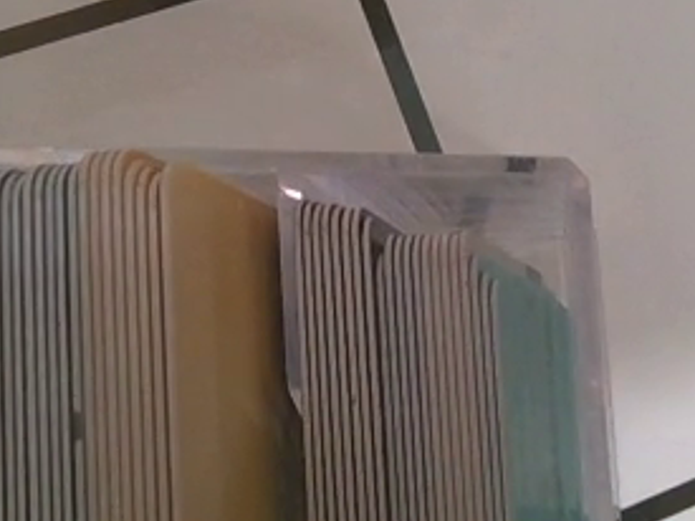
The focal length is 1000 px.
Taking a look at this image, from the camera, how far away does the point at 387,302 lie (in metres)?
0.077

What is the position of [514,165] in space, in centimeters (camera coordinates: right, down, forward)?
(2.6, -1.5, 15.7)

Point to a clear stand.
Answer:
(564, 213)

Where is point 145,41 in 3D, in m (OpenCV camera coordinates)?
(-0.030, -0.033, 0.153)

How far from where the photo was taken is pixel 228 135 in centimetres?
15.2

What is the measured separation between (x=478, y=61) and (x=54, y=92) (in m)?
0.065

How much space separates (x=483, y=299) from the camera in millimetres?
77

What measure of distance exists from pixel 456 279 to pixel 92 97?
9.1cm

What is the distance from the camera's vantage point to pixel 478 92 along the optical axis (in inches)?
6.23

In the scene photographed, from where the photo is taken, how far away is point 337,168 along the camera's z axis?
0.154 metres

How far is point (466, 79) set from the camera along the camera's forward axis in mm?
158

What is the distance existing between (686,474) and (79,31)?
115 millimetres

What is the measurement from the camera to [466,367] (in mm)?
76

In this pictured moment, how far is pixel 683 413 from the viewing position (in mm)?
155
